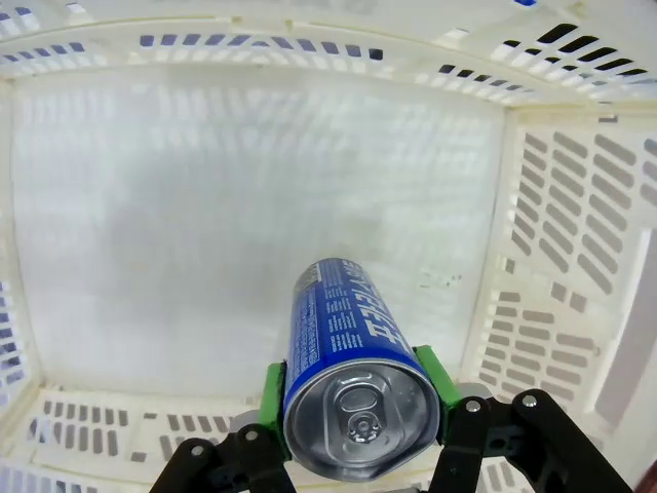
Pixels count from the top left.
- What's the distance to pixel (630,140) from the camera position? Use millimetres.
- 142 mm
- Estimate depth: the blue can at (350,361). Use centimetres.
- 10.9 cm
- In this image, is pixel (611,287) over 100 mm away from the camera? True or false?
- true
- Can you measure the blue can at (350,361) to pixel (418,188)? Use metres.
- 0.169 m
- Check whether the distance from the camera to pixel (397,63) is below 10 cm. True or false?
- false
